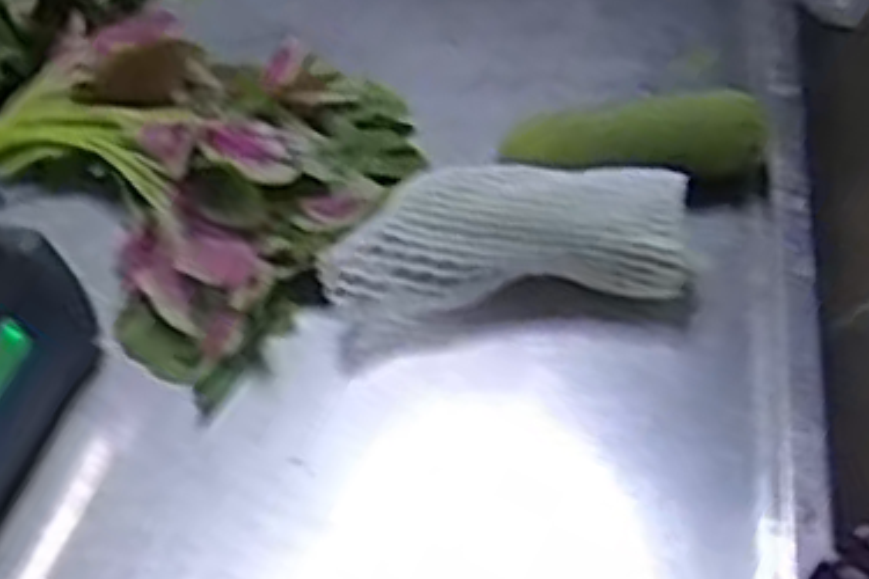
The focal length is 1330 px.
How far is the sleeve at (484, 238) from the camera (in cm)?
82.8
